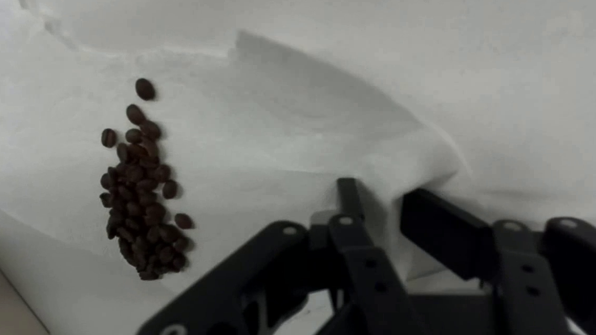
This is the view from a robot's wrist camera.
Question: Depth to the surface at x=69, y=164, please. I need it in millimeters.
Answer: Around 227 mm.

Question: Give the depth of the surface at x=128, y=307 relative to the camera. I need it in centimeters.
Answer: Around 27.2 cm.

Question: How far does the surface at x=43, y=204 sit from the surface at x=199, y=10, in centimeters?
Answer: Around 17.7 cm.

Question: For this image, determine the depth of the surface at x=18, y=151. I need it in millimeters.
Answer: Around 238 mm.

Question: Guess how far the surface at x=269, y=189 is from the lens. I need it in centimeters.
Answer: Around 18.5 cm.

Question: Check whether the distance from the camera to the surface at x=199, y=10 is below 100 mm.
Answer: Nope.

